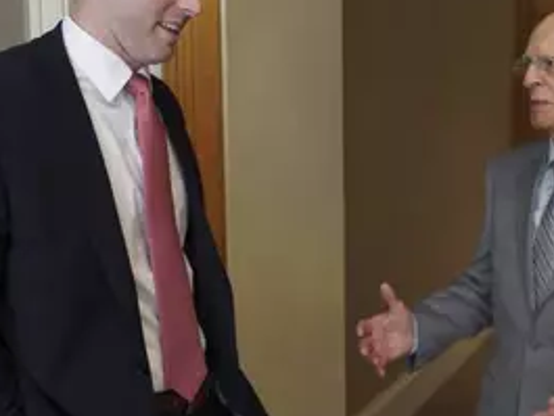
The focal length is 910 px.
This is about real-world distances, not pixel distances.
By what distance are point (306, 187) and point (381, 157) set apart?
4.80ft

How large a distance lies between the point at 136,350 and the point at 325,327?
3.55 feet

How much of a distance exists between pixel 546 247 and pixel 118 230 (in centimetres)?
80

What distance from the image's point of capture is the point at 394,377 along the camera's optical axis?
3956 mm

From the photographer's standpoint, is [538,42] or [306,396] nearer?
[538,42]

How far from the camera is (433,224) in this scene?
4378 millimetres

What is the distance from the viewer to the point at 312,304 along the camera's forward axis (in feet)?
7.57

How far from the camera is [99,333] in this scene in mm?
1340

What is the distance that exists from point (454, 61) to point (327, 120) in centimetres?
238

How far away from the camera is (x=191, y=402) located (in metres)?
1.53

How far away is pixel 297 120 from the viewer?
7.23ft

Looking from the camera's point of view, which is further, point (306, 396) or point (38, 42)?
point (306, 396)

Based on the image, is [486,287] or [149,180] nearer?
[149,180]

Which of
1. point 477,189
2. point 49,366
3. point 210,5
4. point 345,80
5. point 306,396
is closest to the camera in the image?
point 49,366

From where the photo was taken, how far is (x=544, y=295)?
1.62m

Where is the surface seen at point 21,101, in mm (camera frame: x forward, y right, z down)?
(1318, -356, -150)

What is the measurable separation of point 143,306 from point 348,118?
196cm

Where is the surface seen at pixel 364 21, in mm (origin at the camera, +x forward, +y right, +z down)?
(3454, 337, -710)

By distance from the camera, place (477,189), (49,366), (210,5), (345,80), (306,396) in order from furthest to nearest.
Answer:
1. (477,189)
2. (345,80)
3. (306,396)
4. (210,5)
5. (49,366)

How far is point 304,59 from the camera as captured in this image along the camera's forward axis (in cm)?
222

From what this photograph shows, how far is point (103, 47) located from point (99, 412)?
1.81ft

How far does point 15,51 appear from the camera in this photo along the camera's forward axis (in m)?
1.37

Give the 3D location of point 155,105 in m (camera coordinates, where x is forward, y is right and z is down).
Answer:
(1.57, -0.20, -0.17)
